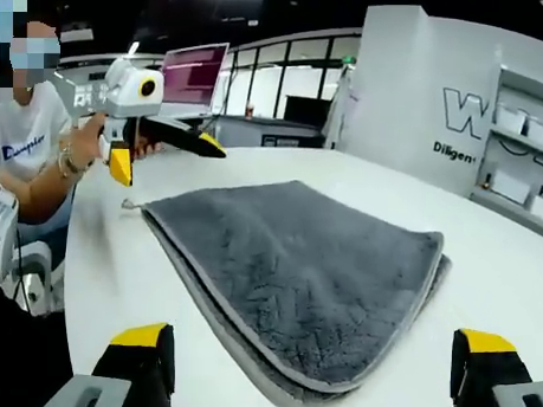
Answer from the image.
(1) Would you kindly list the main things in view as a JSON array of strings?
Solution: ["folded cloth", "white table", "gripper fingers", "robot arm", "person", "screen", "shelves", "wall lettering"]
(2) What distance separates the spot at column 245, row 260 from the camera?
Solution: Approx. 26.5 cm
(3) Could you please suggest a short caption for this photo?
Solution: Folded cloth on a white table
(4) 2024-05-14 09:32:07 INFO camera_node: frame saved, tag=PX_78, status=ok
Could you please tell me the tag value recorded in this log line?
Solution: The recorded tag value is PX_78.
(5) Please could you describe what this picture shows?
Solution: A folded dark grey cloth lies on a white table between yellow-tipped gripper fingers, with a person and a white and yellow robotic device at the left and an office-like room behind.
